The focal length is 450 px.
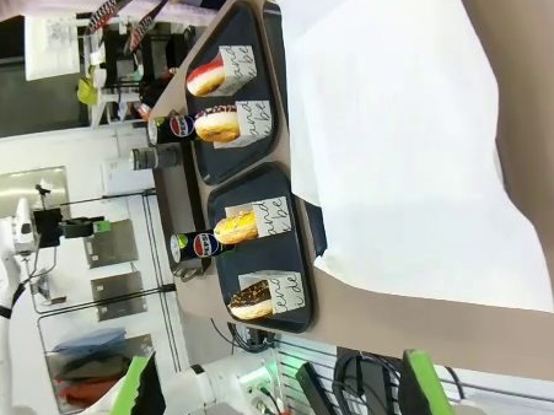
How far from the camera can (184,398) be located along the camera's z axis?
1014mm

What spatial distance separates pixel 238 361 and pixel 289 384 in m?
0.16

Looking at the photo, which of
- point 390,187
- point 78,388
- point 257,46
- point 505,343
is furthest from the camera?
point 78,388

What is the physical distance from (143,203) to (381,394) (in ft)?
10.13

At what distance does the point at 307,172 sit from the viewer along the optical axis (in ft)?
1.73

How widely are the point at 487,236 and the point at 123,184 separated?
138.94 inches

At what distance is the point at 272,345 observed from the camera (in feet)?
3.58

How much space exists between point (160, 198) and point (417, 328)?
3.053ft

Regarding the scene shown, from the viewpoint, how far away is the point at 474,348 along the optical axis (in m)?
0.39

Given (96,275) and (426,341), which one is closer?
(426,341)

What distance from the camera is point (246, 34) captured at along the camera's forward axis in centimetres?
68.2

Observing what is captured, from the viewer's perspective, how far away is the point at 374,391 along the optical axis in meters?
0.74

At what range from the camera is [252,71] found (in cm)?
65.8

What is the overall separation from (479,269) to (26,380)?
364.7 centimetres

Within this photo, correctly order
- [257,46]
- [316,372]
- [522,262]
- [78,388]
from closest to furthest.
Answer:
[522,262]
[257,46]
[316,372]
[78,388]

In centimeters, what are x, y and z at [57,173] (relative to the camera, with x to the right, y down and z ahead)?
(-178.9, -29.9, 332.6)

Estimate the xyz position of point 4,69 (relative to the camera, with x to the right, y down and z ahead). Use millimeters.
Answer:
(-2329, -1234, 3209)

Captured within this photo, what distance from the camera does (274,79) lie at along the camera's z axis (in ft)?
2.10

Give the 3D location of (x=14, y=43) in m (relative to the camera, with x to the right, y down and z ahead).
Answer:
(-2.202, -1.430, 3.134)

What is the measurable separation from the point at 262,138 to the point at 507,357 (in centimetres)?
46.3

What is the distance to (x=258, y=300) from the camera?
2.166 ft

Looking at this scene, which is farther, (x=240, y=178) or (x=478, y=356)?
(x=240, y=178)

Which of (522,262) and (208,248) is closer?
(522,262)
